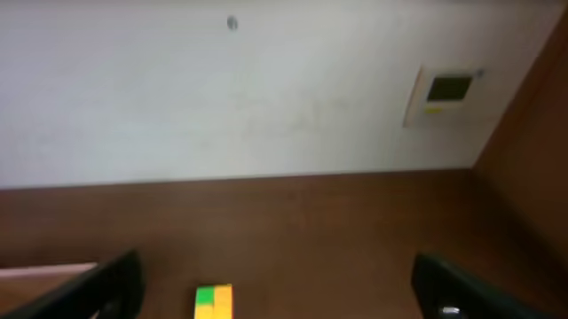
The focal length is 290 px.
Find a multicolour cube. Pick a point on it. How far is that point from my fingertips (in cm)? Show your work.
Where the fingertips would meet: at (280, 264), depth ≈ 9.5 cm
Multicolour cube: at (214, 298), depth ≈ 40.1 cm
Ahead = object depth − fingertip depth = 40.1 − 9.5 = 30.6 cm
Right of the fingertips ≈ -9.4 cm
Down from the fingertips ≈ 16.1 cm
Total distance = √(ahead² + right² + down²) = √(30.6² + (-9.4)² + 16.1²) = 35.8 cm
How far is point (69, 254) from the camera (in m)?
0.500
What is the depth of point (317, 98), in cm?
55.1
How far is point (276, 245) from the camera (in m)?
0.527
